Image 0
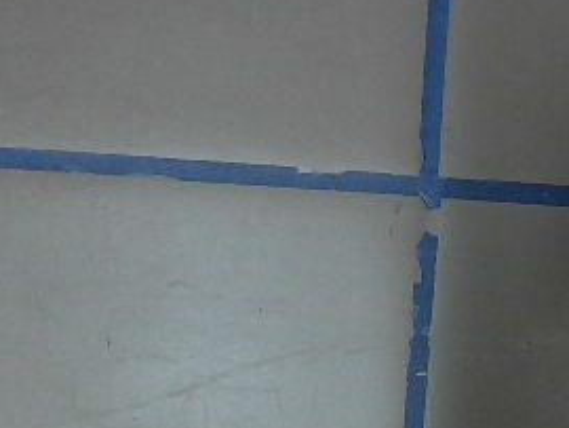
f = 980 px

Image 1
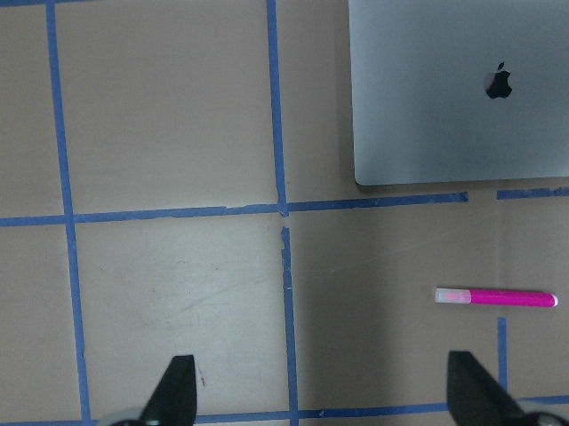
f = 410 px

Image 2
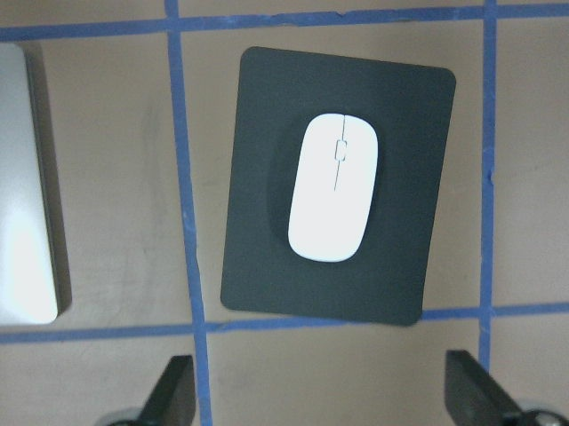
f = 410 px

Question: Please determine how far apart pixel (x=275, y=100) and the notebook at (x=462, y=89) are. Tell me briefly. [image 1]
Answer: Straight-line distance, pixel (x=275, y=100) to the notebook at (x=462, y=89): 20.2 cm.

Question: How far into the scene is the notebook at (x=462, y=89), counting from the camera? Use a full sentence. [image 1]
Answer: From the lens, the notebook at (x=462, y=89) is about 44.4 cm away.

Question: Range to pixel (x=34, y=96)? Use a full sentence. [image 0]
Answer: The camera sees pixel (x=34, y=96) at a depth of 49.0 cm.

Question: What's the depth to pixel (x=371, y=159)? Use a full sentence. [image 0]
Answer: The camera sees pixel (x=371, y=159) at a depth of 47.0 cm.

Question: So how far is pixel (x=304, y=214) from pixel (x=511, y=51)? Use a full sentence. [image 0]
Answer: The segment joining pixel (x=304, y=214) and pixel (x=511, y=51) has a length of 12.4 cm.

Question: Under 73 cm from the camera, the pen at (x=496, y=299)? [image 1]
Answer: Yes

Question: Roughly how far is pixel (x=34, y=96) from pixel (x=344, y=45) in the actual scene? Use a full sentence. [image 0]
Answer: The estimated distance from pixel (x=344, y=45) to pixel (x=34, y=96) is 14.9 cm.

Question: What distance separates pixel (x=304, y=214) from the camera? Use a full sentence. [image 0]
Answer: Pixel (x=304, y=214) appears at a camera distance of 47.6 cm.

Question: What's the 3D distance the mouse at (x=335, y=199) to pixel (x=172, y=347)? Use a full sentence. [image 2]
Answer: The estimated distance from pixel (x=172, y=347) to the mouse at (x=335, y=199) is 18.1 cm.

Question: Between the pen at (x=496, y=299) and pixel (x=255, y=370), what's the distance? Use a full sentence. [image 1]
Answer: Going straight from the pen at (x=496, y=299) to pixel (x=255, y=370) covers 28.2 cm.

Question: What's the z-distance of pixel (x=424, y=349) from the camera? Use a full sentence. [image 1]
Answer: From the lens, pixel (x=424, y=349) is about 47.2 cm away.

